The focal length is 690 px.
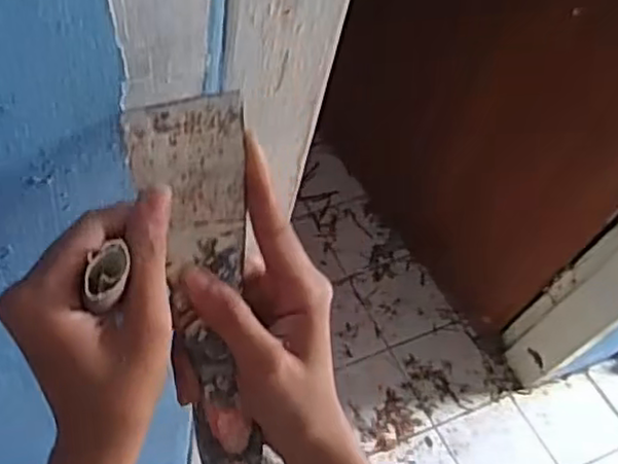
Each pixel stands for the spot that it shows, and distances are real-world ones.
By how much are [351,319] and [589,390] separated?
0.56 m

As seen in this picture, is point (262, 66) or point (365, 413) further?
point (365, 413)

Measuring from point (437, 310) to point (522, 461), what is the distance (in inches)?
14.90

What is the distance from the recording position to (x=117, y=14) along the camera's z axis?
0.750 feet

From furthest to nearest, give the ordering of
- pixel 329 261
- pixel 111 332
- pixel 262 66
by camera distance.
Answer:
pixel 329 261 → pixel 262 66 → pixel 111 332

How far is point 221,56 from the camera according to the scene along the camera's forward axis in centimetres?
27.4

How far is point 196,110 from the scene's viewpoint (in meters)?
0.28

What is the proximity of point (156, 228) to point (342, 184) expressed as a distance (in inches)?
59.77

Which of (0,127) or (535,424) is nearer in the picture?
(0,127)

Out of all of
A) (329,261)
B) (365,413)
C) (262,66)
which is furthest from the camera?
(329,261)

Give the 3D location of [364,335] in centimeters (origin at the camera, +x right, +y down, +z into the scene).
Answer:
(12.5, 24.2, 162.9)

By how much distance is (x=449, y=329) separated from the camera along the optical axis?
1.68 meters

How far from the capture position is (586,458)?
1.59m

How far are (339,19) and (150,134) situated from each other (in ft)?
0.29

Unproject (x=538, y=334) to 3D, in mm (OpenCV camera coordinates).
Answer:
(485, 225, 1568)

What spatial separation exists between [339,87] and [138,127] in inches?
57.24

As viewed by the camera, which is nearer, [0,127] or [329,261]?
[0,127]

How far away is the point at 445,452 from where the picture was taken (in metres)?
1.54

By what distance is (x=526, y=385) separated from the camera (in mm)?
1643

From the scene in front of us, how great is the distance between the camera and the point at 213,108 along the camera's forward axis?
0.919ft

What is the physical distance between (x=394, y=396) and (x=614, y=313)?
46.9cm

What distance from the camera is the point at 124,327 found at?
0.27m

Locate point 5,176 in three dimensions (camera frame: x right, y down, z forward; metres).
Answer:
(-0.120, -0.022, 0.263)
